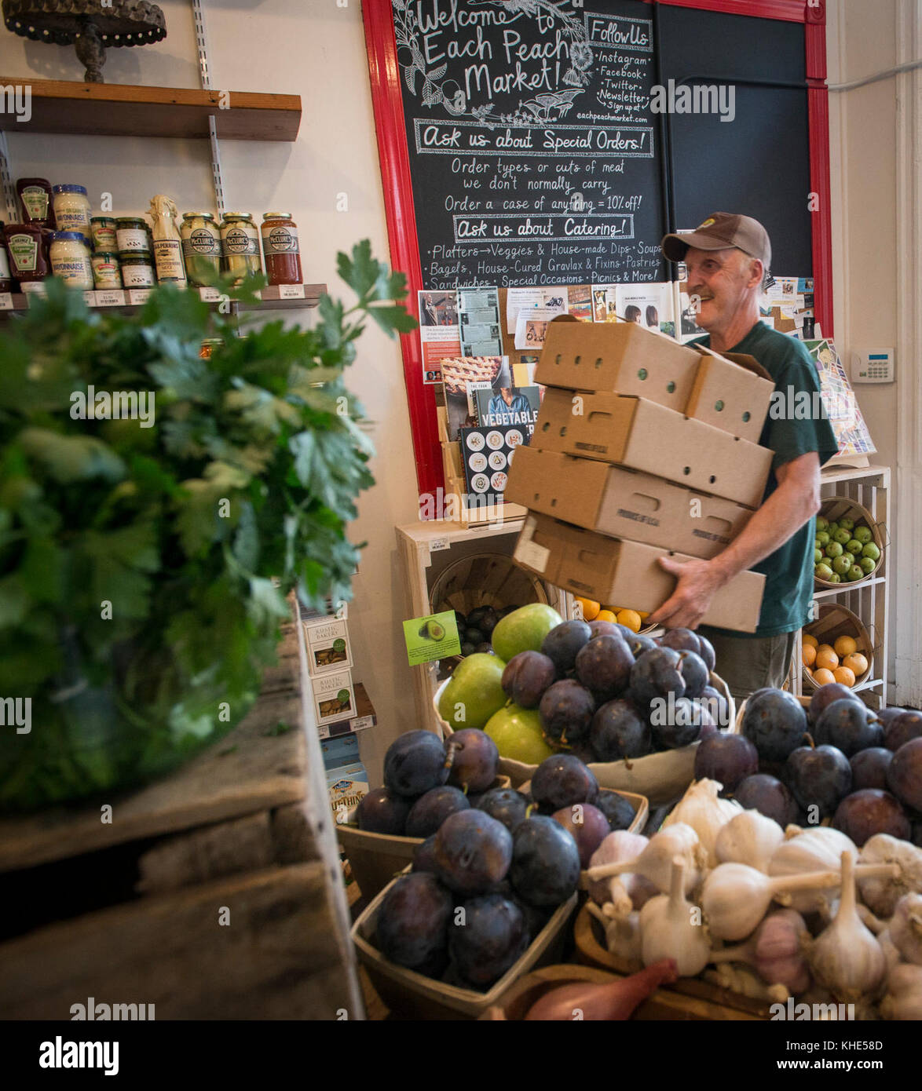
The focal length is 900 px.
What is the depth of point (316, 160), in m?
2.461
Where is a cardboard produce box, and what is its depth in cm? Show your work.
Location: (624, 572)
Endpoints: (517, 541), (757, 609)
Size in the image = √((757 − 517)² + (609 − 541)²) = 249 px
True size ≈ 46.4 cm
Distance = focal length × true size ÷ size in the image = 900 × 46.4 ÷ 249 = 167.7 cm
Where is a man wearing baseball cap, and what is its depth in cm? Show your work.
Location: (793, 464)
Endpoints: (737, 215), (764, 683)
Size in the image = √((764 − 737)² + (683 − 215)²) = 469 px
True size ≈ 94.9 cm
Distance = focal length × true size ÷ size in the image = 900 × 94.9 ÷ 469 = 182.1 cm
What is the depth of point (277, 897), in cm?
76.7
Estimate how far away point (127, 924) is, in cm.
74.4
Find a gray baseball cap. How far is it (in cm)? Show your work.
Location: (722, 238)
Endpoints: (660, 242), (767, 235)
Size in the image = √((767 − 660)² + (242 − 235)²) = 107 px
True size ≈ 21.7 cm
Distance = focal length × true size ÷ size in the image = 900 × 21.7 ÷ 107 = 182.5 cm
